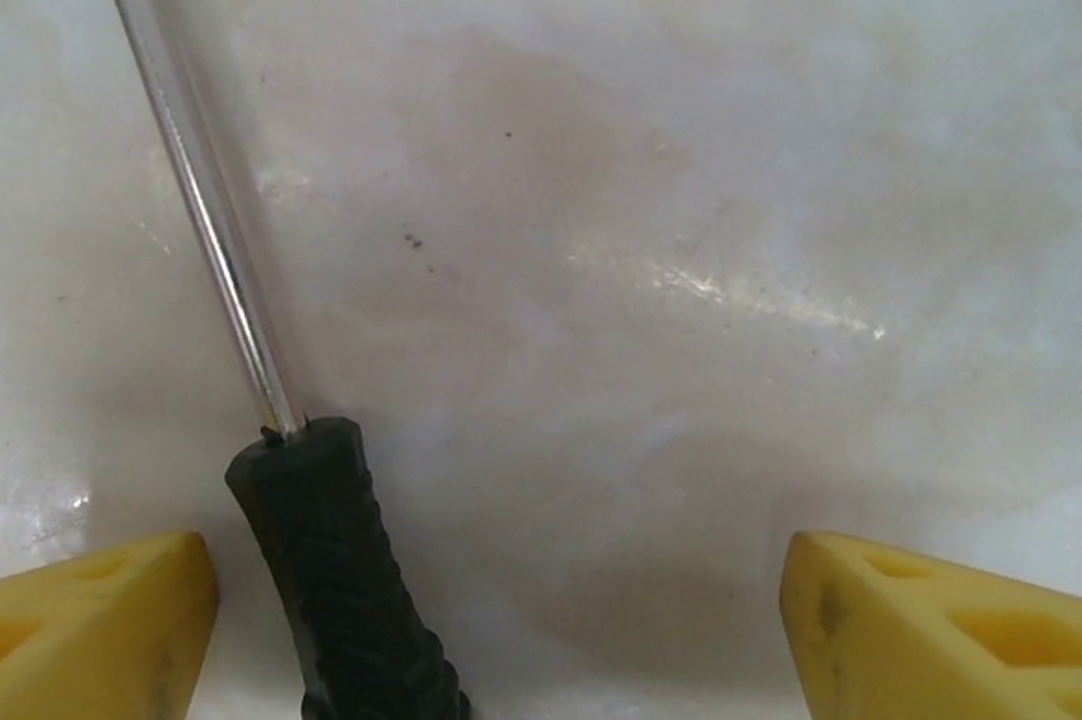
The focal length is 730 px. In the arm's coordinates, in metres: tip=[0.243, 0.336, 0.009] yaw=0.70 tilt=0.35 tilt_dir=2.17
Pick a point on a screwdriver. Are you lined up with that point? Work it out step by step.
Screwdriver: at (377, 673)
Where the gripper would land: (498, 565)
Error right in the image: about -0.014 m
Error up in the image: about -0.008 m
Image right, in the arm's axes = (cos(yaw), sin(yaw)) = (cos(0.70), sin(0.70)) = (0.765, 0.644)
Image up, in the arm's axes = (-sin(yaw), cos(yaw)) = (-0.644, 0.765)
Move = error right * image right + error up * image up = -0.014 * (0.765, 0.644) + (-0.008) * (-0.644, 0.765) = (-0.006, -0.015) m
Target = tip + move = (0.243, 0.336) + (-0.006, -0.015) = (0.237, 0.321) m
Length of the move = sqrt((-0.006)^2 + (-0.015)^2) = 0.016 m
Lined up (within 0.02 m)? 0.016 < 0.02, so yes
